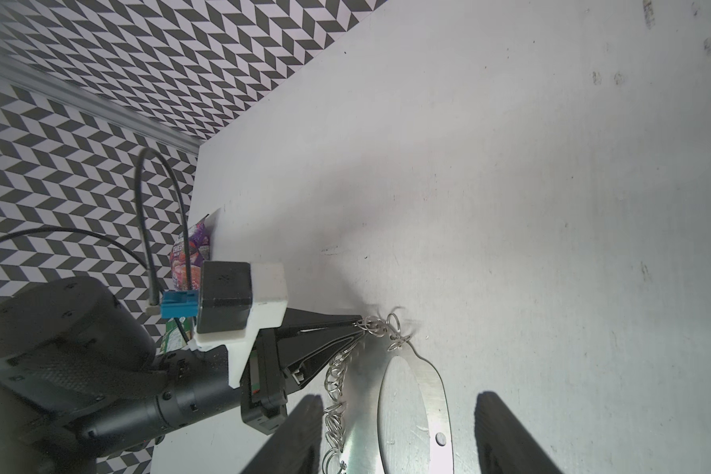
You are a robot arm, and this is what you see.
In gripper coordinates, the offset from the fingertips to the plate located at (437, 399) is 4 cm to the right, 10 cm down and 8 cm forward.
